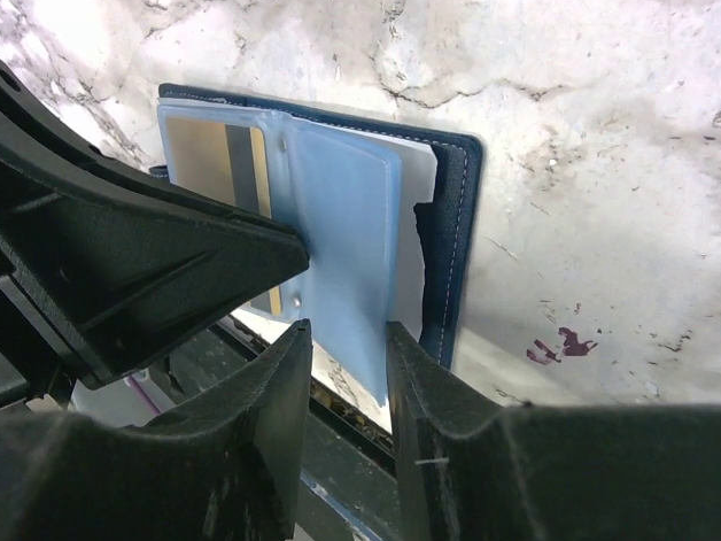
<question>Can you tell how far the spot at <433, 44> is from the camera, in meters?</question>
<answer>0.124 m.</answer>
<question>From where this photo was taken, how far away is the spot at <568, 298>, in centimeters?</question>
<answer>Approximately 12.7 cm.</answer>
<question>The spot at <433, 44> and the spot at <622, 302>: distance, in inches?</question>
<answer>About 3.4 in.</answer>
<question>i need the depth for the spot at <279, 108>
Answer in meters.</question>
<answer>Its depth is about 0.174 m.</answer>
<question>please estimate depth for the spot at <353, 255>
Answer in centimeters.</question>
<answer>It's about 15.7 cm away.</answer>
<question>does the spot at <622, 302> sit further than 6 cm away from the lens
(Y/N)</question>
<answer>Y.</answer>
